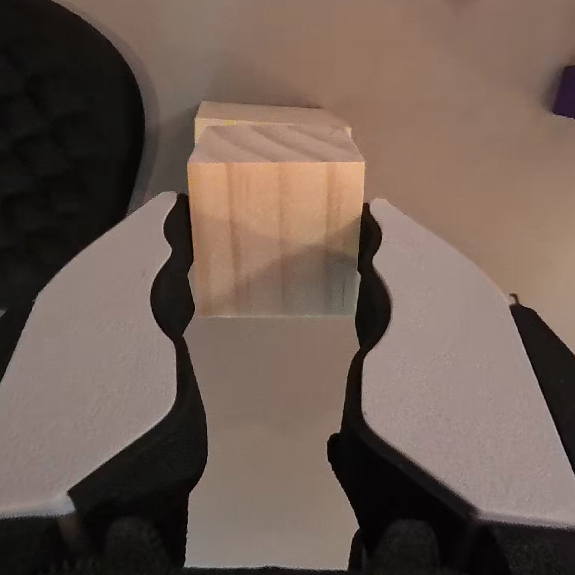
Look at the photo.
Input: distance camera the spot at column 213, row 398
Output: 27.1cm.
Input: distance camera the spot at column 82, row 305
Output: 9.1cm.
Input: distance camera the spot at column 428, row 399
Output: 7.7cm.
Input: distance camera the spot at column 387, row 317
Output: 9.1cm.
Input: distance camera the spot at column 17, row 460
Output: 6.8cm.
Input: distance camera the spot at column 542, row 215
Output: 24.8cm.
